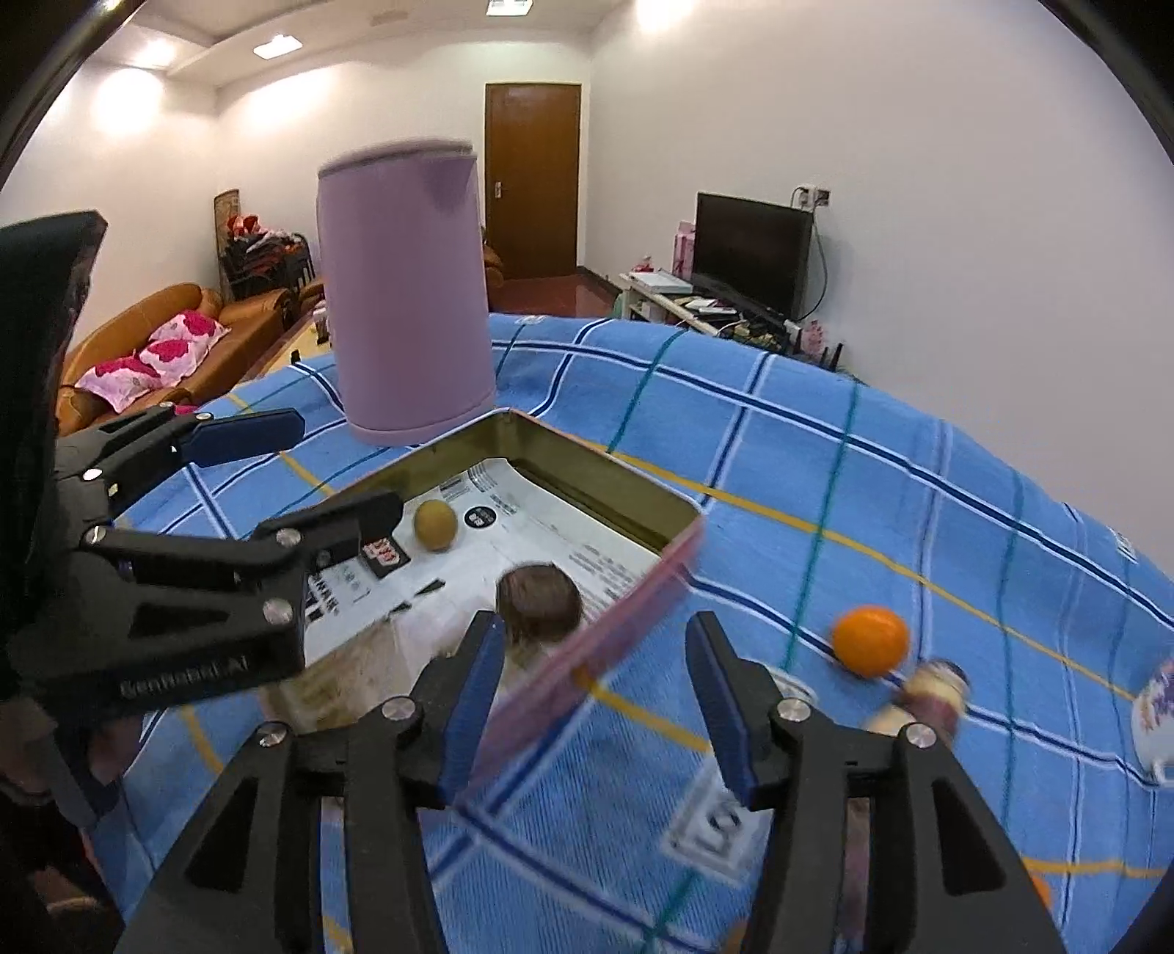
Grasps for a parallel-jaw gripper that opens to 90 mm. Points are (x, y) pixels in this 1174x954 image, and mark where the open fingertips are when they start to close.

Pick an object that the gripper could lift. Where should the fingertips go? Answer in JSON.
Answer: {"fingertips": [[842, 707], [878, 602]]}

